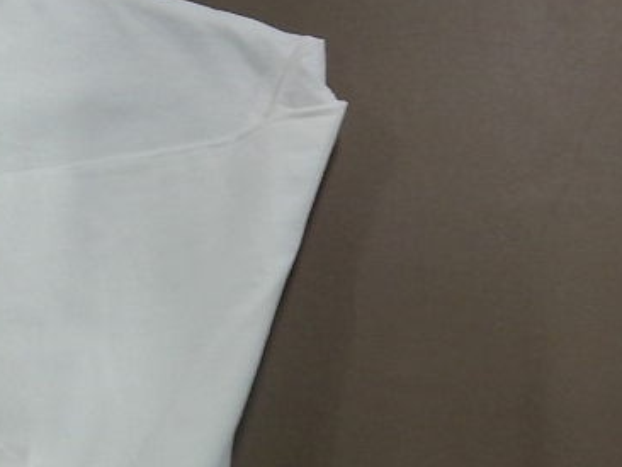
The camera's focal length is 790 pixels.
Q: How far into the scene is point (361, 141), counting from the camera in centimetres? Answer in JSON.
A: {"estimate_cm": 36.5}
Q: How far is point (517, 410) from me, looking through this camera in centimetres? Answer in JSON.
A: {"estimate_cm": 32.3}
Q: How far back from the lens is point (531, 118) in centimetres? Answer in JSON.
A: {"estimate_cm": 35.8}
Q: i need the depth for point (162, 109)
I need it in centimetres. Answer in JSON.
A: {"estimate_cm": 38.0}
